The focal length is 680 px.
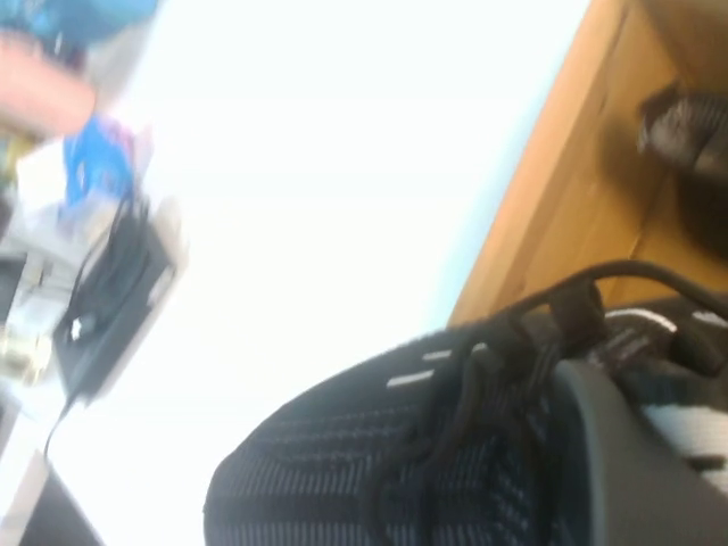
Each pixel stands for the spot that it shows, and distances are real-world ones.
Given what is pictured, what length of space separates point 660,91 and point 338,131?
1.237 feet

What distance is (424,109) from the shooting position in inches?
23.35

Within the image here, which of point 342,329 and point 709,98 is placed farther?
point 342,329

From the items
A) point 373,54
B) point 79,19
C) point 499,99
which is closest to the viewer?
point 499,99

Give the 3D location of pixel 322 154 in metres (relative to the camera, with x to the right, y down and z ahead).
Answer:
(-0.031, -0.125, 0.676)

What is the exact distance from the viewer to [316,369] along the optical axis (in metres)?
0.587

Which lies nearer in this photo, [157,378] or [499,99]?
[499,99]

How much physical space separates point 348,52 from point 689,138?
0.445 meters

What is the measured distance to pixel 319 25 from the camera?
2.454 ft

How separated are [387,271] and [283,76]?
317 millimetres

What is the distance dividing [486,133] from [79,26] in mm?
697

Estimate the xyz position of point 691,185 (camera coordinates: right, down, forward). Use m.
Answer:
(0.166, -0.047, 0.342)

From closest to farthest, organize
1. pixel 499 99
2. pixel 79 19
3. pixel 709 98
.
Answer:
pixel 709 98
pixel 499 99
pixel 79 19

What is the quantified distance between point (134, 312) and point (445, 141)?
40.1 centimetres

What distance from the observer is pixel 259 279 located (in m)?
0.683

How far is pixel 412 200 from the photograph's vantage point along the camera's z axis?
570 mm

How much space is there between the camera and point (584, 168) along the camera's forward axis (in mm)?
348

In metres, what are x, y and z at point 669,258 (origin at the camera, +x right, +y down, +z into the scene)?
(0.181, -0.013, 0.396)

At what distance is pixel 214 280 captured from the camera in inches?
29.03

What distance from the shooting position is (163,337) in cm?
77.2

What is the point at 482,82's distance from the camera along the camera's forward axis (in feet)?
1.824

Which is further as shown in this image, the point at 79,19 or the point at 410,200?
the point at 79,19

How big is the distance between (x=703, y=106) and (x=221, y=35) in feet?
2.363
